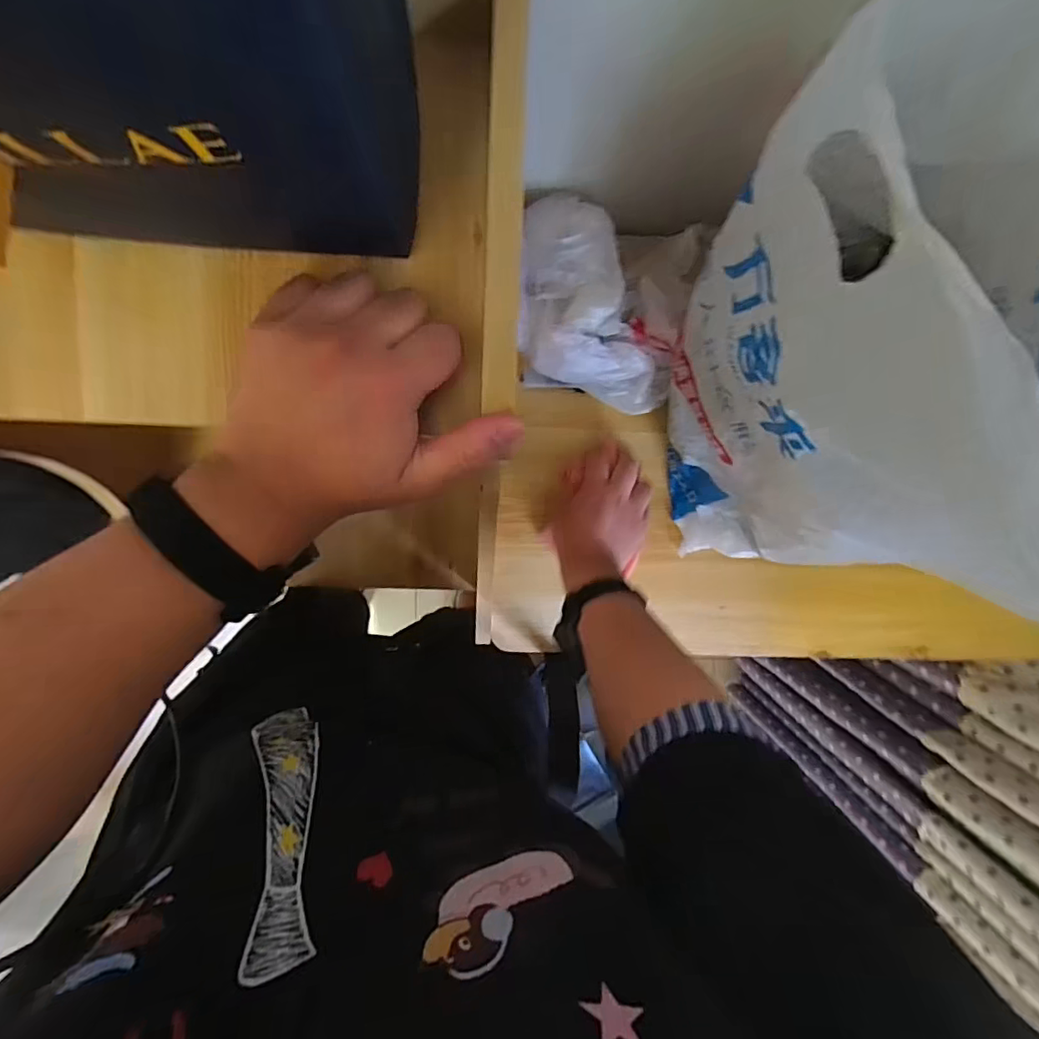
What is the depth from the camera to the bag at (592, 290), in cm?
56.1
